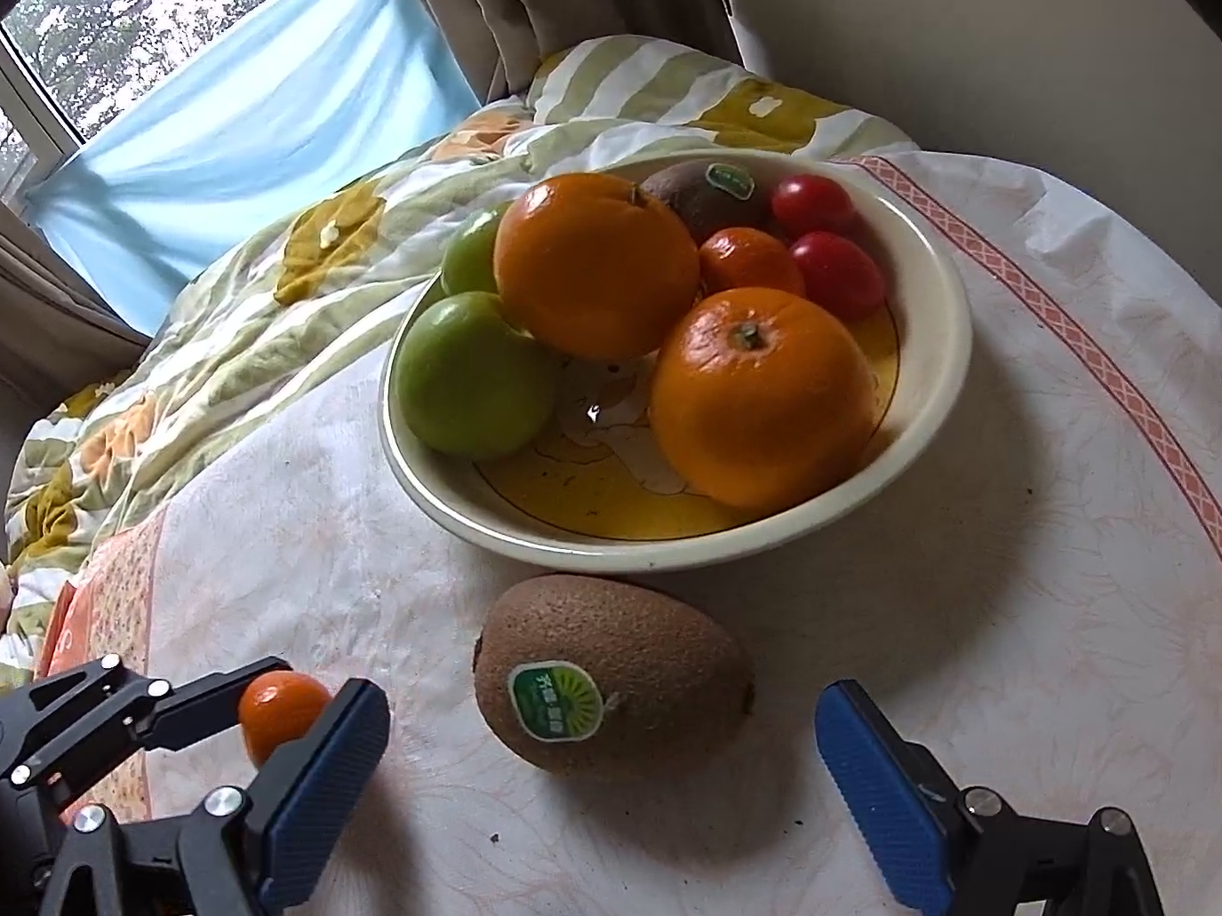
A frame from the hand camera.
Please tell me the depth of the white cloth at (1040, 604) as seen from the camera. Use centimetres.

11.3 cm.

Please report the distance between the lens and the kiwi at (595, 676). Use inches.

4.2 in.

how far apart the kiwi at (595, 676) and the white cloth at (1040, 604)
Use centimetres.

12.3 cm.

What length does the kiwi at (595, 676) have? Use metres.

0.063 m.

